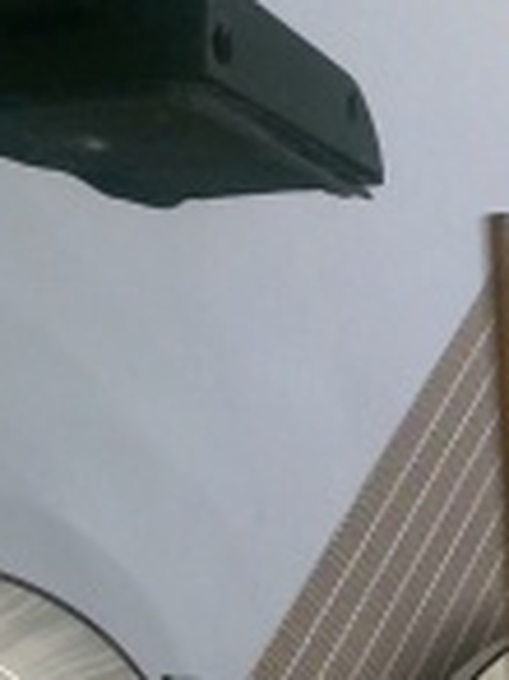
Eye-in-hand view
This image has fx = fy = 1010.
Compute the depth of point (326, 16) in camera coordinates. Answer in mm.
345
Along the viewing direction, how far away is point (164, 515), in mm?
295
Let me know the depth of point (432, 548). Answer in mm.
361
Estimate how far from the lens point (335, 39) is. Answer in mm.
346
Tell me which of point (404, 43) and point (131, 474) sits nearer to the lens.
point (131, 474)
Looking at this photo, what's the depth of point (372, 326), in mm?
350
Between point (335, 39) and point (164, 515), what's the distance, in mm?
172
